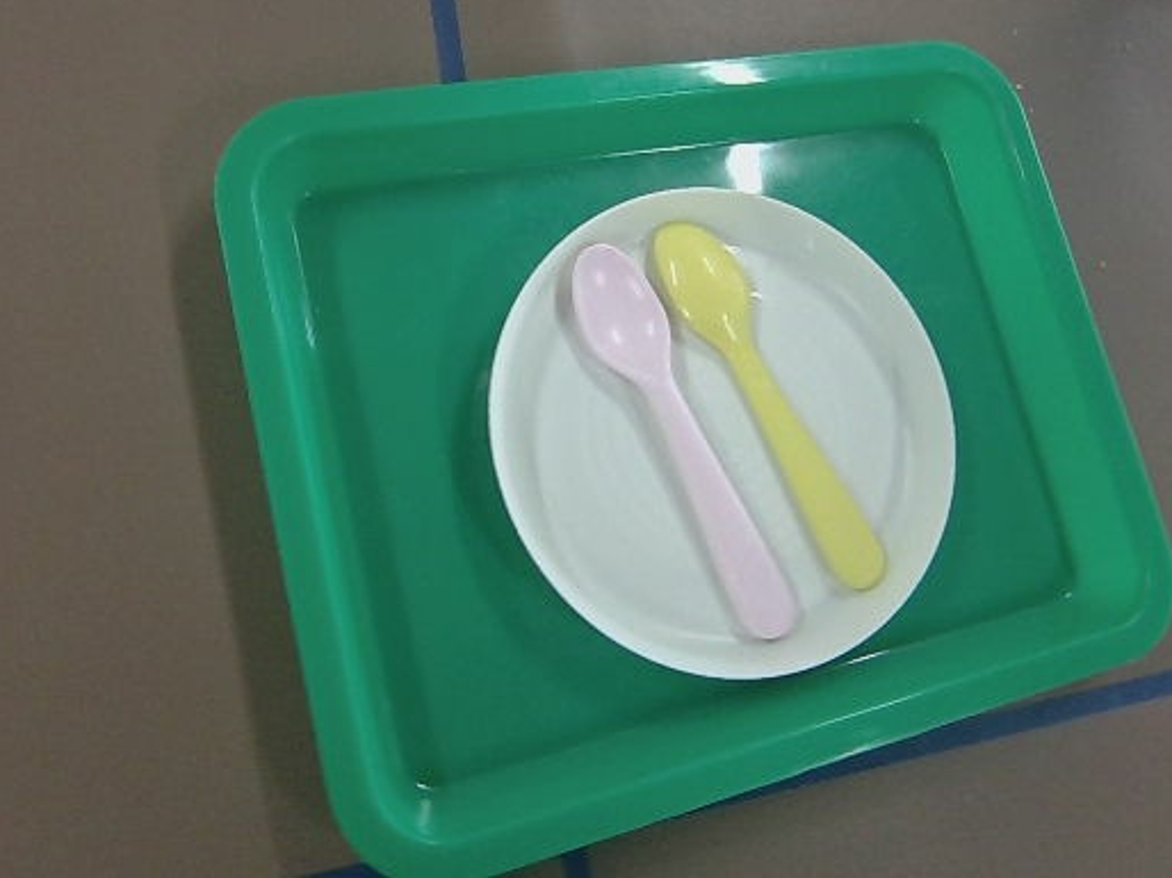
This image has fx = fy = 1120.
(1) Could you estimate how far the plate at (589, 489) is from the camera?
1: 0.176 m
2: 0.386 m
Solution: 2
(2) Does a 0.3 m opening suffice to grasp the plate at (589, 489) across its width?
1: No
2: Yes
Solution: 2
